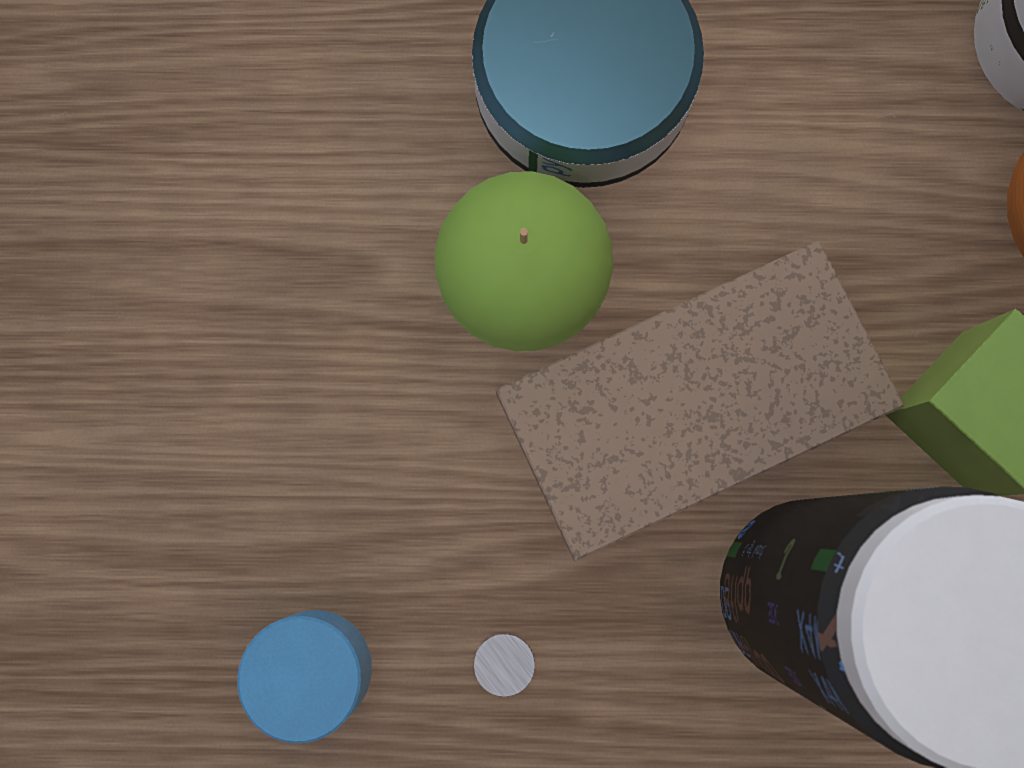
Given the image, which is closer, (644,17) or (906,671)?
(906,671)

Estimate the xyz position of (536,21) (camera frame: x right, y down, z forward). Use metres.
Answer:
(0.009, -0.132, 0.382)

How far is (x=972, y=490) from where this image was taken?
10.24 inches

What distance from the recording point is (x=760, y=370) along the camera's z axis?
37.9 centimetres

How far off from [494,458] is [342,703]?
103 millimetres

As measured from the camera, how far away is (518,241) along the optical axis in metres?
0.35

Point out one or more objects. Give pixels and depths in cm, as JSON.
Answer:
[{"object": "box", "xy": [697, 400], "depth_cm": 37.8}, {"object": "coin", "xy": [504, 665], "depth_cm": 38.4}]

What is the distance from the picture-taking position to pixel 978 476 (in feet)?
1.22

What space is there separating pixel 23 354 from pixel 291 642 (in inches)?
6.16

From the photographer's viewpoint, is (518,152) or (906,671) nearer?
(906,671)

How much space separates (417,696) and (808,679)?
159mm

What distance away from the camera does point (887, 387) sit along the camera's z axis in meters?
0.38

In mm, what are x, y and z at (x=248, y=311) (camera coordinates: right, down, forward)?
(-102, -28, 405)

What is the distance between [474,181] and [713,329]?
0.362ft

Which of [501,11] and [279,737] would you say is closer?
[279,737]

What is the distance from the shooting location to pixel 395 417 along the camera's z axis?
15.70 inches

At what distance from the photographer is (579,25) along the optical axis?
1.253 feet

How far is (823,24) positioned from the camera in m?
0.42
